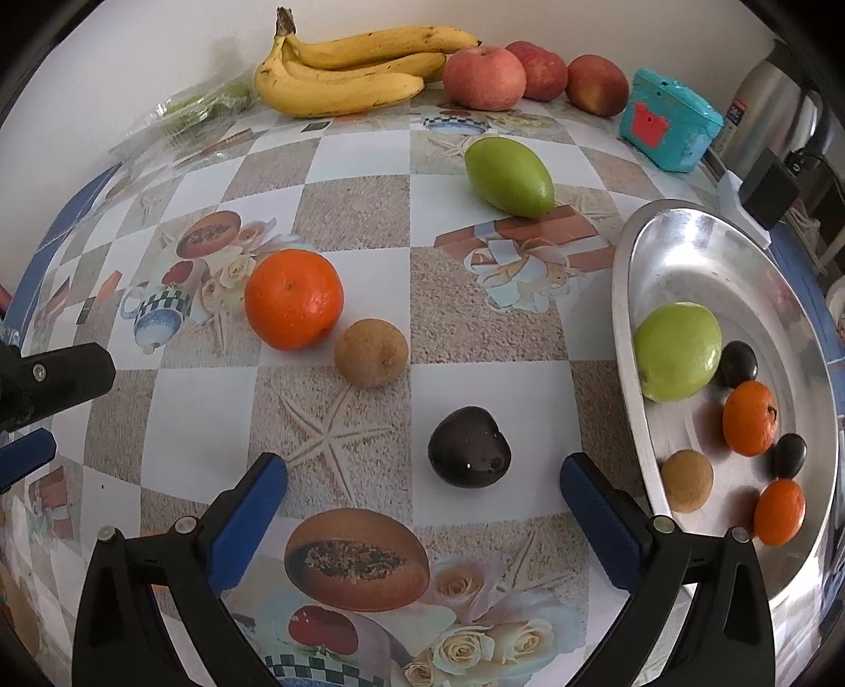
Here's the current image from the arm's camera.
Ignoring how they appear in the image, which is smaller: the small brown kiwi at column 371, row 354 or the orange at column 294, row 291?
The small brown kiwi.

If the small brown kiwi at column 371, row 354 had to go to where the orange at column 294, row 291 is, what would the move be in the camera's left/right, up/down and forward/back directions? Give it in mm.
28 mm left, 22 mm up and 2 mm back.

